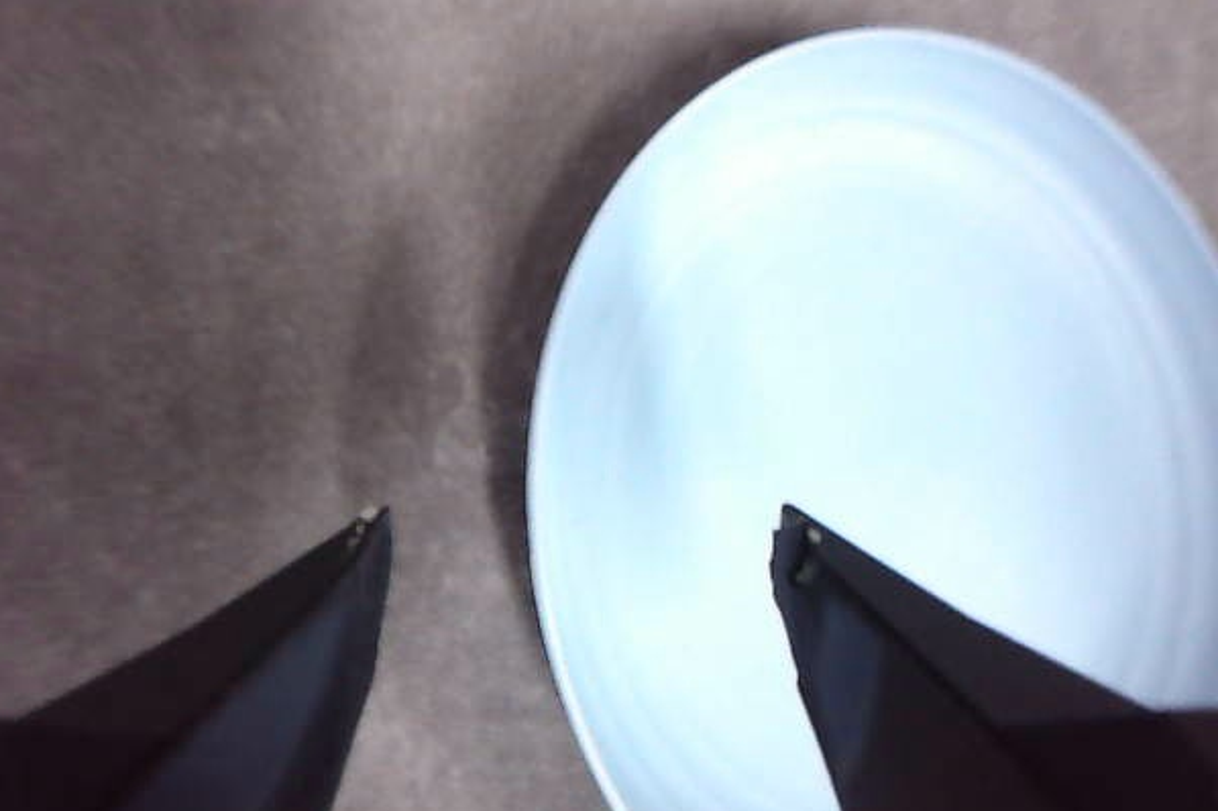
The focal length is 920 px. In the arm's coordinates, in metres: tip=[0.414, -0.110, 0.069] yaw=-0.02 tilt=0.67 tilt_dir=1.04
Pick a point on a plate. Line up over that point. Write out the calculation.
Plate: at (891, 290)
Where the gripper would land: (481, 544)
Gap right in the picture: about 0.097 m
Gap up in the picture: about 0.060 m
Picture right, in the arm's axes = (cos(yaw), sin(yaw)) = (cos(-0.02), sin(-0.02)) = (1.000, -0.020)
Picture up, in the arm's axes = (-sin(yaw), cos(yaw)) = (0.020, 1.000)
Move = gap right * picture right + gap up * picture up = 0.097 * (1.000, -0.020) + 0.060 * (0.020, 1.000) = (0.098, 0.058) m
New position = tip + move = (0.414, -0.110) + (0.098, 0.058) = (0.512, -0.052) m
Length of the move = sqrt(0.098^2 + 0.058^2) = 0.114 m
Lined up before moving (within 0.02 m)? 0.114 >= 0.02, so no
